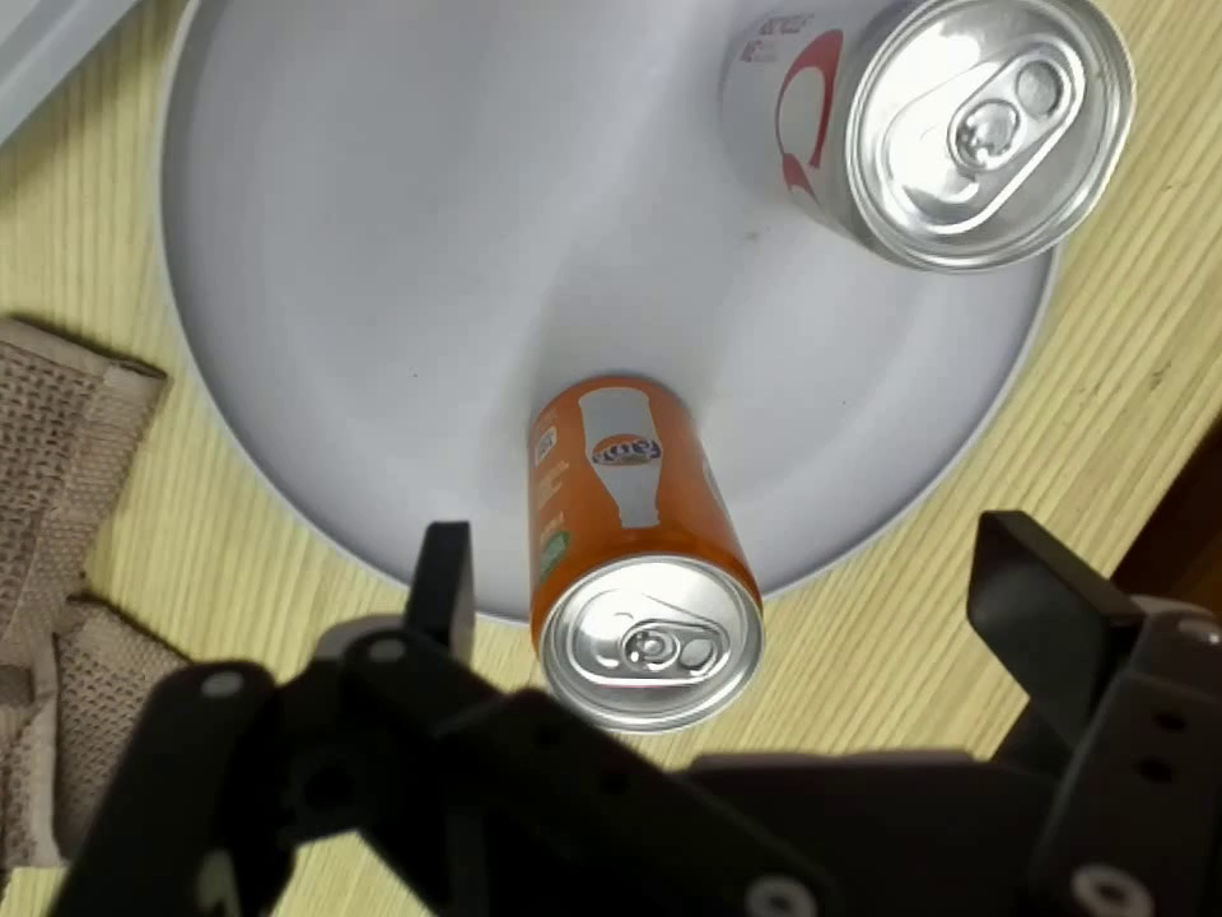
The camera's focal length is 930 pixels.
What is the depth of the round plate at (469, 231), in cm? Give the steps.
Physical size ≈ 26.5 cm
Edge pixels: (177, 310), (1040, 310)
Apparent size = 1040 - 177 = 863 px
Distance = focal length · physical size / apparent size = 930 · 26.5 / 863 = 28.6 cm
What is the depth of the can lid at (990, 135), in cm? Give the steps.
Physical size ≈ 5.2 cm
Edge pixels: (849, 135), (1125, 135)
Apparent size = 1125 - 849 = 276 px
Distance = focal length · physical size / apparent size = 930 · 5.2 / 276 = 17.5 cm
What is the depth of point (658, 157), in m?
0.276
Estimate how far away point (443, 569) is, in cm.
13.7
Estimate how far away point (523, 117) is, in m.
0.270
